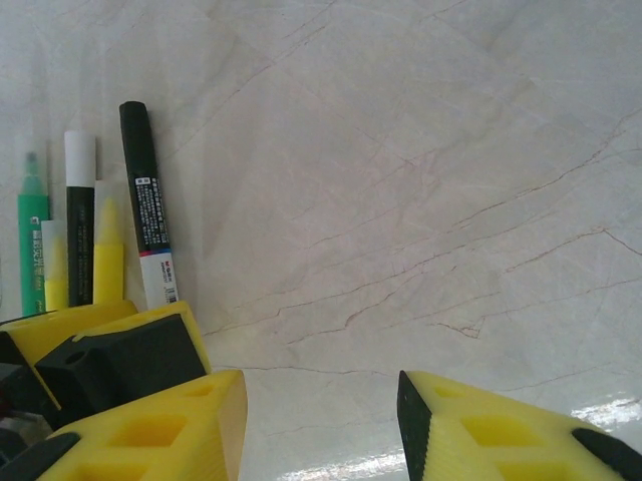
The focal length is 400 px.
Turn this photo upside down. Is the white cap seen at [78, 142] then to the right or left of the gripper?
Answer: right
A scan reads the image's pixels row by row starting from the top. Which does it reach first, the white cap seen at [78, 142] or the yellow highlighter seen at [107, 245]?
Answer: the white cap
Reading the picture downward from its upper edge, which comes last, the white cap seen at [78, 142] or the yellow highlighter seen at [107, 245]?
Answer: the yellow highlighter
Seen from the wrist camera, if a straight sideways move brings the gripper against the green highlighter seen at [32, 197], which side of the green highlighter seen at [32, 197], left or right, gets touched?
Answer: right
